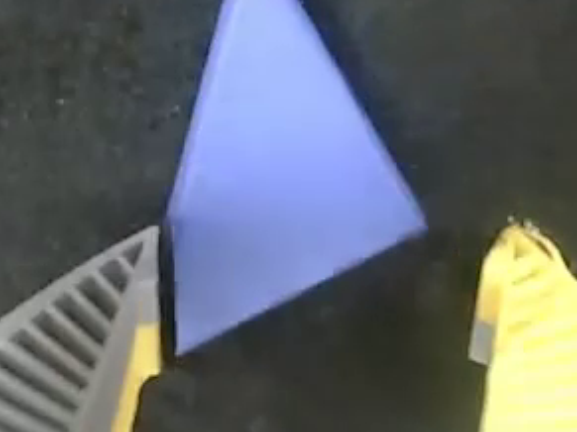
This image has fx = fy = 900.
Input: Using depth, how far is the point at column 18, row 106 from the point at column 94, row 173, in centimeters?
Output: 1.4 cm
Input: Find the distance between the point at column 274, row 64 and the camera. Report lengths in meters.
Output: 0.123 m
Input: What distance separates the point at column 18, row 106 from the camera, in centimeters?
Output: 12.1 cm
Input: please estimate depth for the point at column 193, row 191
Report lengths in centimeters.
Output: 13.0 cm
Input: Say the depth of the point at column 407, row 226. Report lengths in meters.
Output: 0.137 m
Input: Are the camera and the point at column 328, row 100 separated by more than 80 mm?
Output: Yes
